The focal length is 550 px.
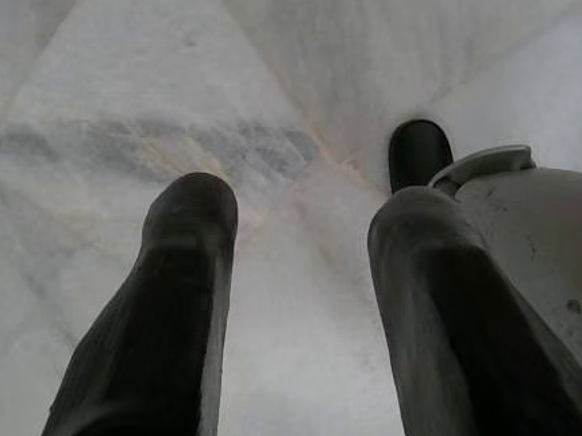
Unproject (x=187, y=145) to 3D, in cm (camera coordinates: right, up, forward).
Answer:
(-12.1, 8.4, 62.9)

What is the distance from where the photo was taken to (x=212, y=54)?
1.997ft

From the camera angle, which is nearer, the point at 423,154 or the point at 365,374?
the point at 423,154

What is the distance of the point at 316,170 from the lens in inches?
24.89

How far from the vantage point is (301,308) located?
66.3 cm

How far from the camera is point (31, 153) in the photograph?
2.087ft

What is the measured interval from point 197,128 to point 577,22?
434 millimetres

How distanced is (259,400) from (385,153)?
1.107ft

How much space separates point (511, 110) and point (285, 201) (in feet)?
0.89

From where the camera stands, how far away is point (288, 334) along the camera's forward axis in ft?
2.20

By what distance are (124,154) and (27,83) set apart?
0.462ft

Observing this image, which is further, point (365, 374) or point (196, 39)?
point (365, 374)

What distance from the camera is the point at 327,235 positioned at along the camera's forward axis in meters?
0.65

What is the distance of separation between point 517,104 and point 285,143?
0.860 feet

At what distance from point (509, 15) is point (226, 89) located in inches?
12.67

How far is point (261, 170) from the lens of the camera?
24.93 inches

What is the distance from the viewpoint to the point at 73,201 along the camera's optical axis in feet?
2.12

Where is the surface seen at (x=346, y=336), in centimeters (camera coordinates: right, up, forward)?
(6.6, -14.3, 67.0)

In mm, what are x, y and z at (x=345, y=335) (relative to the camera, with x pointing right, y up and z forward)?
(64, -141, 670)

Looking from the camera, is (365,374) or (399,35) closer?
(399,35)

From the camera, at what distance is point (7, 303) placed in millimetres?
676
